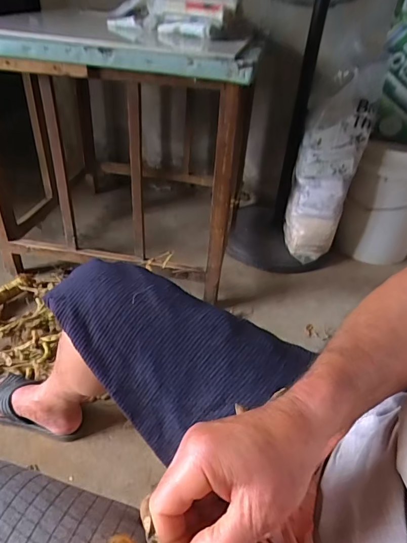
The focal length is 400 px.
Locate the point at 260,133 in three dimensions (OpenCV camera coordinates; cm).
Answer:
(21.2, -51.1, 150.0)

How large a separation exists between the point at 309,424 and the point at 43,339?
2.641 feet

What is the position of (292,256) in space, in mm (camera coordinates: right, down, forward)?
(294, -51, 1335)

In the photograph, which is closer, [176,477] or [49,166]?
[176,477]

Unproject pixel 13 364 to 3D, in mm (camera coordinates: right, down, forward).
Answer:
(-436, 215, 927)

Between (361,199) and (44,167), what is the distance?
3.471ft

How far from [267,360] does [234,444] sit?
7.97 inches

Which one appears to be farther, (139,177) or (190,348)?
(139,177)

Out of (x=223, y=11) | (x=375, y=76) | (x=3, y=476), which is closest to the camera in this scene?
(x=3, y=476)

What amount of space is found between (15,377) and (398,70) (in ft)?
4.291

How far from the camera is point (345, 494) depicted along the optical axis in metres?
0.330

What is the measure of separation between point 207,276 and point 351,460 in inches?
28.50

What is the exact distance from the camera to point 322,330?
42.90 inches

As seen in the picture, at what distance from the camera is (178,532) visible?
0.831 ft

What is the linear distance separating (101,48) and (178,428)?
27.63 inches

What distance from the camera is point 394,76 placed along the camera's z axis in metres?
1.188

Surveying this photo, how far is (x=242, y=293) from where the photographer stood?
1208mm

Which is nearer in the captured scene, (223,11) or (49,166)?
(223,11)

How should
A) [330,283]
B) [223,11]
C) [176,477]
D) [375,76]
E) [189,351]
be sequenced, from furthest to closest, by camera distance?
[330,283] > [375,76] > [223,11] > [189,351] > [176,477]

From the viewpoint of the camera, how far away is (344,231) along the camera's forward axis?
1.370 metres

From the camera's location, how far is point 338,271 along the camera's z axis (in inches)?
53.27

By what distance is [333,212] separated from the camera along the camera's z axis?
1.238 metres

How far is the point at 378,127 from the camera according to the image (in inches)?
49.15
